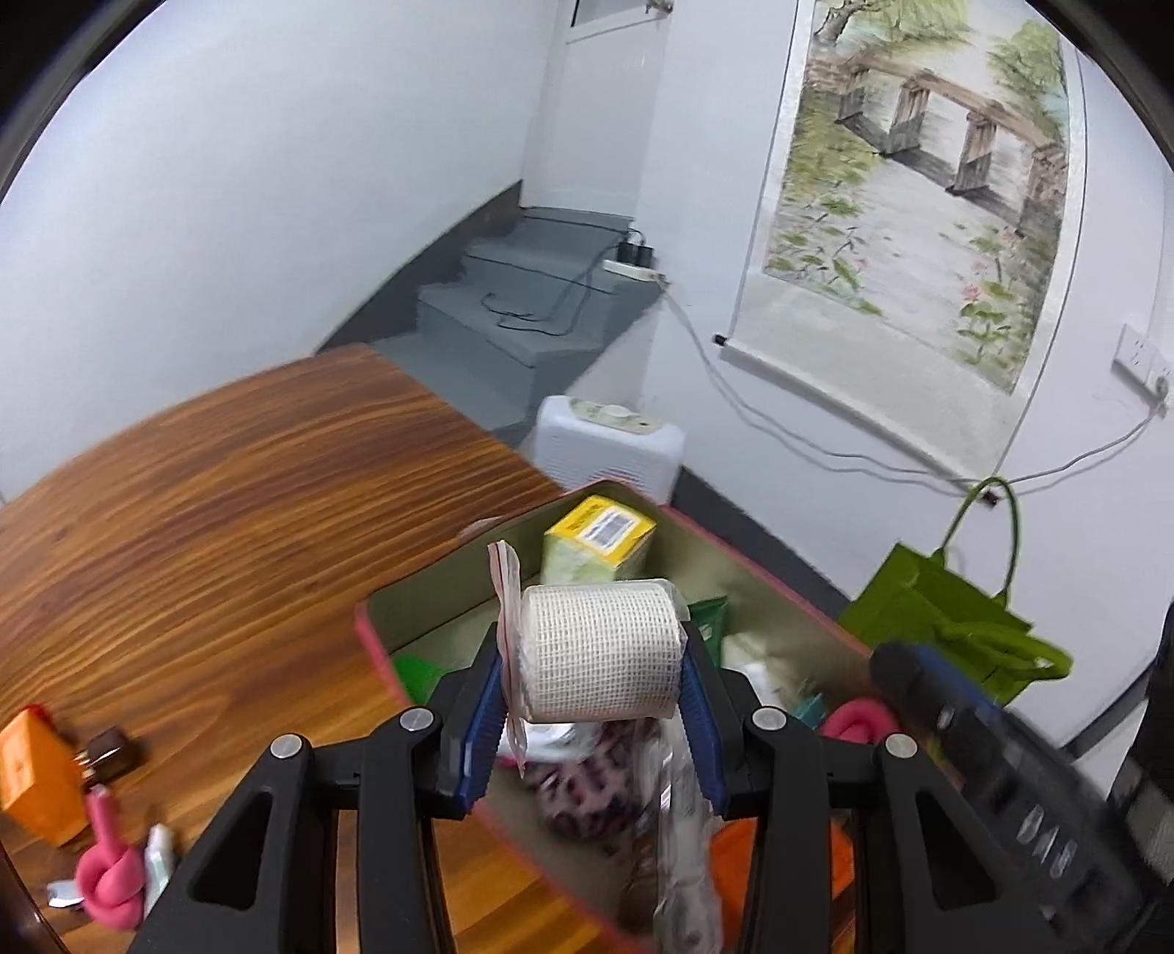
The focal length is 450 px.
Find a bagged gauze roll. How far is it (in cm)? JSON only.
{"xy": [599, 654], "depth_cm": 9.9}
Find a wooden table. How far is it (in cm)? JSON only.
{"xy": [221, 529], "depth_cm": 27.3}
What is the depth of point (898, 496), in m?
0.87
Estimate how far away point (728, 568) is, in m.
0.25
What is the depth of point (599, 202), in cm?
133.1
